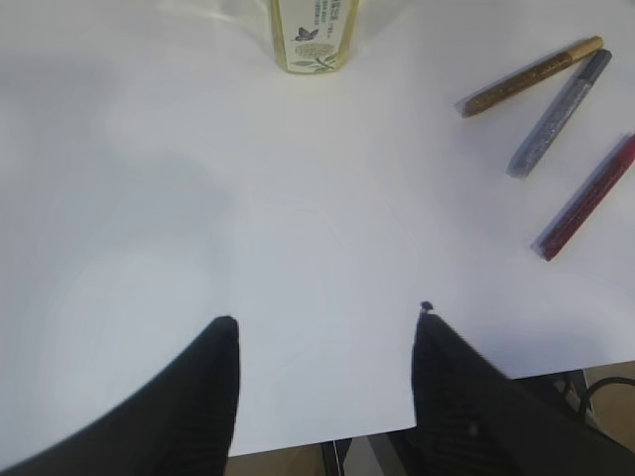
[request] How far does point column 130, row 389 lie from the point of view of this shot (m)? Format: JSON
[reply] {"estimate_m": 0.376}
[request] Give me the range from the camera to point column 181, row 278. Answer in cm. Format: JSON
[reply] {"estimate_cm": 38.5}
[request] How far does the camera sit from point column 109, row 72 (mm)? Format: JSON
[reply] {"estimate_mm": 397}
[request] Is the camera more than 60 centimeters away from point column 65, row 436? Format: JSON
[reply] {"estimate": false}
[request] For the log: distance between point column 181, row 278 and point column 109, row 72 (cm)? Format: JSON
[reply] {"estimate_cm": 17.6}
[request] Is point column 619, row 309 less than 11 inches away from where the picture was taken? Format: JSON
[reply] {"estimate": false}
